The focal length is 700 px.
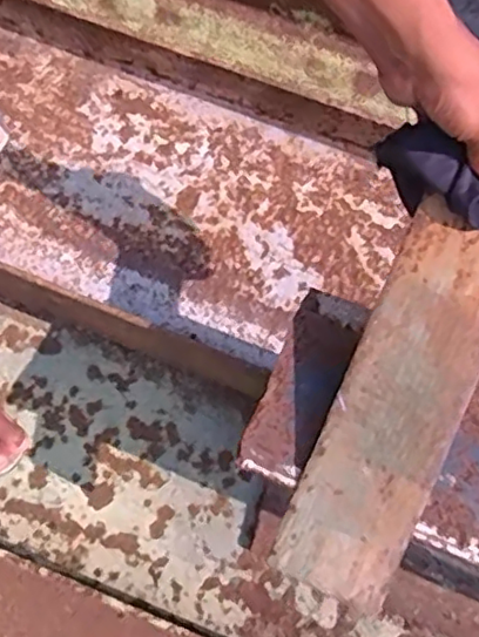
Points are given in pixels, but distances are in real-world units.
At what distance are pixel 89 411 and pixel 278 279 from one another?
0.986 feet

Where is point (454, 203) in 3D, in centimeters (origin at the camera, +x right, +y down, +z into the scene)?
(15.7, -8.4, 50.3)

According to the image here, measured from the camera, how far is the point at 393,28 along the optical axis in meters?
0.43

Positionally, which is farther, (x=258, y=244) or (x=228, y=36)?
(x=228, y=36)

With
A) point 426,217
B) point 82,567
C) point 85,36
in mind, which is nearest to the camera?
point 426,217

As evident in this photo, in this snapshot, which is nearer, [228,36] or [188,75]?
[188,75]

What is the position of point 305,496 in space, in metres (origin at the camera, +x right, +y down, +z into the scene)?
(0.050, 0.134, 0.521)

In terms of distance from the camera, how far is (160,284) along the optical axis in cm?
86.5

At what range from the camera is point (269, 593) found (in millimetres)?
815

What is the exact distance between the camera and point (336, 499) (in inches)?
20.34

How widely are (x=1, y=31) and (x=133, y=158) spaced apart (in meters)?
0.27

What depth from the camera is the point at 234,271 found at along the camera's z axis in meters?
0.86

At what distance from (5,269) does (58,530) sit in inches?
12.59

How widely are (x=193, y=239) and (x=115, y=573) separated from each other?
1.357ft

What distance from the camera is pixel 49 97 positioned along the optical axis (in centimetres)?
94.6

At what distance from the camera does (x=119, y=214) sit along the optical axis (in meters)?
0.90

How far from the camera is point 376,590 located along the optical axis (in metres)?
0.51

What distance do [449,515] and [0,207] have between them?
67.4cm

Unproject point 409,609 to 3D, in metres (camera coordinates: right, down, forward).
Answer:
(0.198, 0.339, 0.800)

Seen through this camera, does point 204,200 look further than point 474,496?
Yes

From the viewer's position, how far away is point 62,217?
2.951 feet

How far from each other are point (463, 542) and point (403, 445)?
83 millimetres

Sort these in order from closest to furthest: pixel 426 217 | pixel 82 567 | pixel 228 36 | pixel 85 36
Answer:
pixel 426 217, pixel 82 567, pixel 85 36, pixel 228 36
